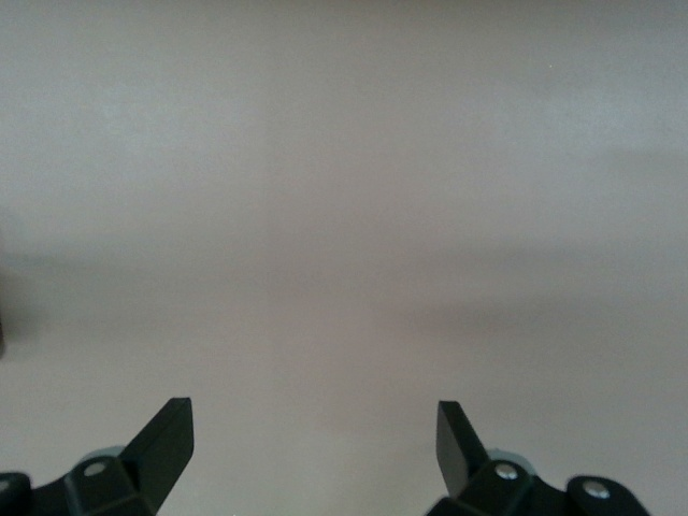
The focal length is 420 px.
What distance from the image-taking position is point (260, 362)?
587 mm

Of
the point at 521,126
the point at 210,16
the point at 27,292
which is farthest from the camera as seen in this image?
the point at 27,292

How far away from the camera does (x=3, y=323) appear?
0.568 meters

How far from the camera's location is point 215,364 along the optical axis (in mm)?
586

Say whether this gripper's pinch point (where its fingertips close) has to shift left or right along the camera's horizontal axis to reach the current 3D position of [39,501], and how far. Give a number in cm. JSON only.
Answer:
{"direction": "left", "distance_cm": 6.5}

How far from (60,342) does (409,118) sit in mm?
562

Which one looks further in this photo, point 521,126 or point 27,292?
point 27,292

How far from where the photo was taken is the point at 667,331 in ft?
1.929

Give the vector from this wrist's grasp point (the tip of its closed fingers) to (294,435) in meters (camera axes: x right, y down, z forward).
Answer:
(-0.067, 0.201, 0.449)

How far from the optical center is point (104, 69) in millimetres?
501

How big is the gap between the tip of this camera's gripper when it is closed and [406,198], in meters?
0.412

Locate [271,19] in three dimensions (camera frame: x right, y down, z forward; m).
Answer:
(-0.090, -0.286, 0.493)

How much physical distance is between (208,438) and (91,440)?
17.2cm

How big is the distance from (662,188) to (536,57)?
9.56 inches

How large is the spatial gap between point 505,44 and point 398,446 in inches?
22.33

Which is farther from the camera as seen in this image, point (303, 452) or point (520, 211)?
point (303, 452)

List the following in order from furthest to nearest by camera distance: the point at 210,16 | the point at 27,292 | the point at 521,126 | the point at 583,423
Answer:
the point at 583,423 → the point at 27,292 → the point at 521,126 → the point at 210,16

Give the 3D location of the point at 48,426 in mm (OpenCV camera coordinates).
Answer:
(-435, 244, 603)

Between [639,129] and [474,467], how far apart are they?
1.904 feet

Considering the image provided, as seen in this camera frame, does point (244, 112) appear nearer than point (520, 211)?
Yes

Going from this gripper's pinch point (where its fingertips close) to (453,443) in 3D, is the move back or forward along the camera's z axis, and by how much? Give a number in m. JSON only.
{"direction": "back", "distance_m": 0.037}

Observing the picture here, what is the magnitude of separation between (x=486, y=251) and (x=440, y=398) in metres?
0.224

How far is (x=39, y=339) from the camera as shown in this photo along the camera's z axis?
57.4 centimetres

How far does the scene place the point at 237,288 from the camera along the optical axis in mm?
563

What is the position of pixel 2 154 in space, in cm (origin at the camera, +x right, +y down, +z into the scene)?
(-43.4, -13.3, 52.0)

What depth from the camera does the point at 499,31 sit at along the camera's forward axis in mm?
500

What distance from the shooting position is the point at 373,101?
0.515 m
